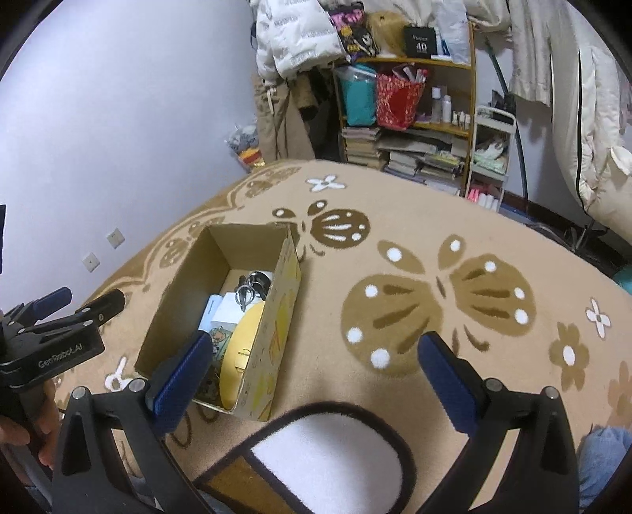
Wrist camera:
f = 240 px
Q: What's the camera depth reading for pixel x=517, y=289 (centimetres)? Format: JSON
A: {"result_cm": 29.9}
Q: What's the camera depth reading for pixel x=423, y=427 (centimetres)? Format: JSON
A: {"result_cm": 21.7}
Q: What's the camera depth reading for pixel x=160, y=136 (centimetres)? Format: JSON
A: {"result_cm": 97.9}
